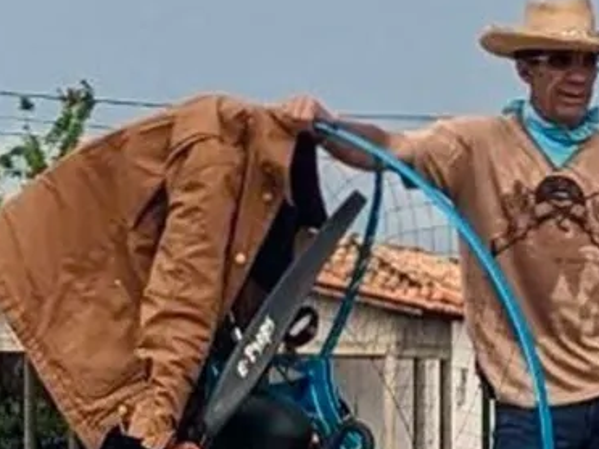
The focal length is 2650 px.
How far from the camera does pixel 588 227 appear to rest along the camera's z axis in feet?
21.8

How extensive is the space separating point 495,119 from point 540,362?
751mm

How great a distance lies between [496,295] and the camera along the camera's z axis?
6.45 metres

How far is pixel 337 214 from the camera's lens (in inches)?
246

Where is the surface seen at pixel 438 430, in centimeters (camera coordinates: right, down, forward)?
(66, 97, 1258)

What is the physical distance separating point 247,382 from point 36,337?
530 mm

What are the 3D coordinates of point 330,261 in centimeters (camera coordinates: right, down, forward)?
(7, 9, 624)

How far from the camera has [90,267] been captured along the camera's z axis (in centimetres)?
621

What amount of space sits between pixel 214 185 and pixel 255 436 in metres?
0.58

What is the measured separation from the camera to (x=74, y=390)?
6.11 meters

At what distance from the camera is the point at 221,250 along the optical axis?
603cm

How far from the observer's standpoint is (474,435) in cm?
939

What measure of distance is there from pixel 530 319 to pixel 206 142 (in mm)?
1079

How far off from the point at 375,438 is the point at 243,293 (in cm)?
75

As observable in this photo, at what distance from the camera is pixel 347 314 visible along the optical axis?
7.01 meters

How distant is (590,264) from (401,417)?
353 cm

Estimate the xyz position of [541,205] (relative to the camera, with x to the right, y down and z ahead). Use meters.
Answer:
(0.60, -0.05, 6.61)

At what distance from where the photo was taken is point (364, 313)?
9.82m
